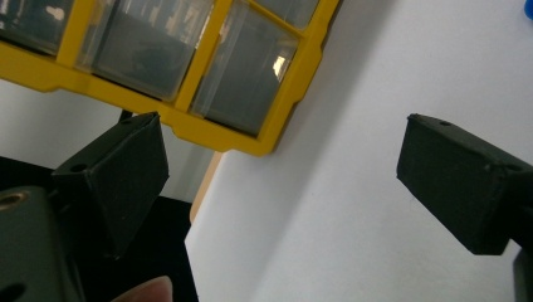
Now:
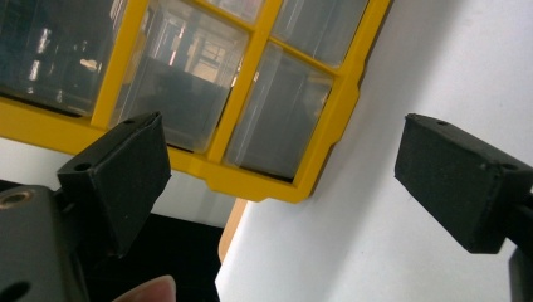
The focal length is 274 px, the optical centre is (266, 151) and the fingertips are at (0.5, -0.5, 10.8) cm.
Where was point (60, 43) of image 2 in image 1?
out of view
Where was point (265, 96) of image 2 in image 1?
[232, 48]
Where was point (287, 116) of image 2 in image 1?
[252, 73]
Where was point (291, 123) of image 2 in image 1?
[256, 80]
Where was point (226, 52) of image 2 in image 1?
[196, 2]
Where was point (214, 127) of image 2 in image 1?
[181, 77]
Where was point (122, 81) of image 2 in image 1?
[88, 23]
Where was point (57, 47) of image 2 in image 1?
out of view
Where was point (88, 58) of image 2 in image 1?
[54, 6]
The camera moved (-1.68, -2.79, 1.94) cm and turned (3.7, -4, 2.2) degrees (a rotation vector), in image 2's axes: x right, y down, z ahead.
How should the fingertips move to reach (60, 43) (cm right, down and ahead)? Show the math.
Match in image 1: out of view, so can't triangulate
Depth by eye ≈ 19.5 cm
Right of the camera ≈ -14.8 cm
Down from the camera ≈ -7.8 cm
Offset = (right, down, depth) - fingertips = (-14.8, -7.8, 19.5) - (0.5, -0.5, 10.8) = (-15.3, -7.3, 8.7) cm
Would closing now pinch that exact spot? no
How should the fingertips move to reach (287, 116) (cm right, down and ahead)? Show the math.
Match in image 1: (252, 73)
Lens distortion: small
Without the rotation = (252, 73) rotated by (-3.7, 4, -2.2) degrees = (269, 92)
Parallax in y = 92 - 116 = -24 px
Pixels from centre = 92 - 151 = -59 px
Depth = (focal length * move down - pixels from centre * move ahead) / parallax = (274 * (-2.79) - (-59) * 1.94) / (-24) = (-764.46 - (-114.46)) / (-24) = -650 / (-24) = 27.1 cm
Right of the camera = (x - centre x) * depth / focal length = (287 - 266) * 27.1 / 274 = 2.1 cm
Down from the camera = (y - centre y) * depth / focal length = (116 - 151) * 27.1 / 274 = -3.5 cm
Offset = (right, down, depth) - fingertips = (2.1, -3.5, 27.1) - (0.5, -0.5, 10.8) = (1.6, -3.0, 16.3) cm
Would closing now pinch that exact spot? no
